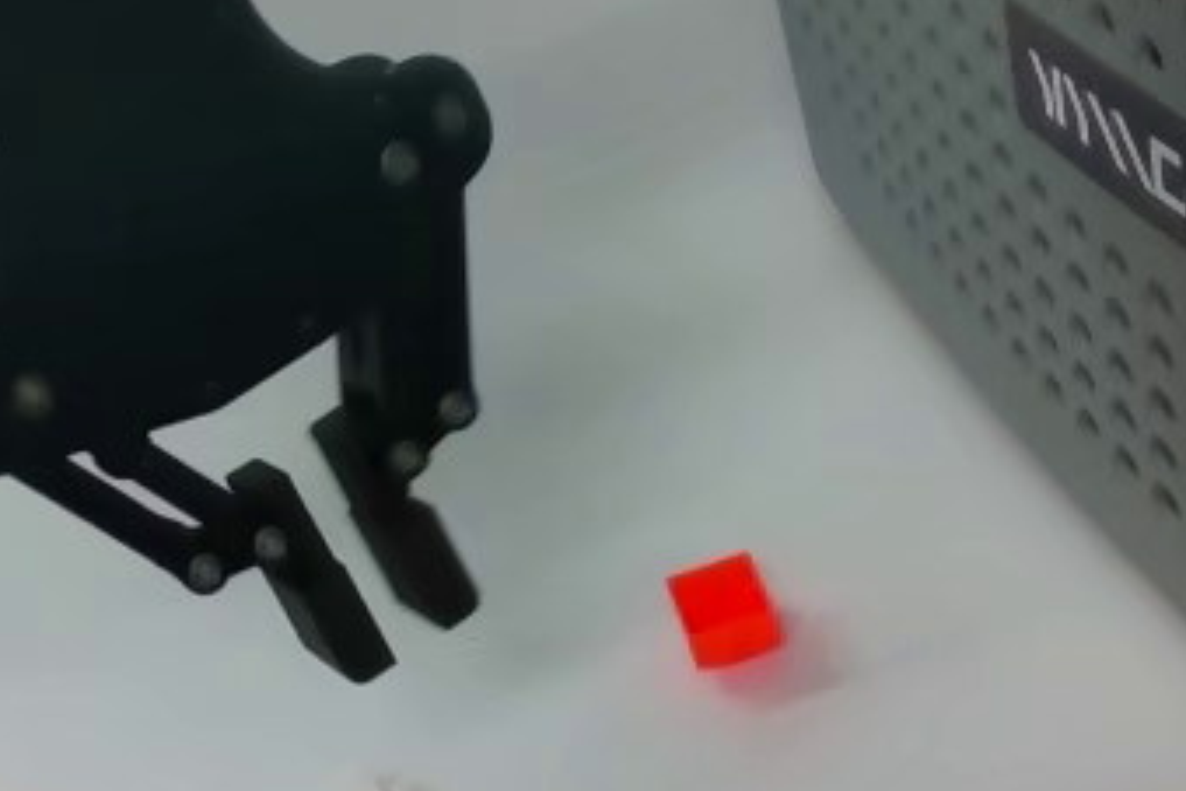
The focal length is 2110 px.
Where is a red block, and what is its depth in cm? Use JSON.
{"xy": [732, 624], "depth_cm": 36.8}
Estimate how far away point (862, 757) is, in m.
0.36
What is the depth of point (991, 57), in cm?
31.4
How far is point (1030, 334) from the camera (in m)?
0.35
